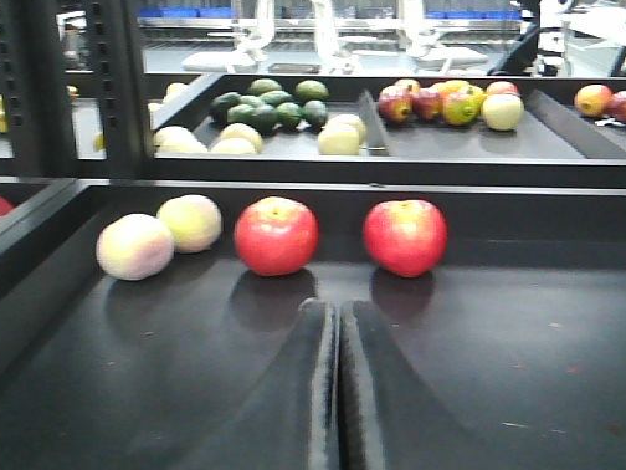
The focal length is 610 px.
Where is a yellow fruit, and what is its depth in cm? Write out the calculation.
Pixel: (191, 216)
Opposite edges: (178, 197), (208, 248)
Size in pixels = sqrt((208 - 178)^2 + (248 - 197)^2) = 59 px
Actual size ≈ 7.5 cm
Distance from the camera = focal length * actual size / size in pixels = 610 * 7.5 / 59 = 77.5 cm
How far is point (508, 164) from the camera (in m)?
0.91
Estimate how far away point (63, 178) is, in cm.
86.7
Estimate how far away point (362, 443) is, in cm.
7.4
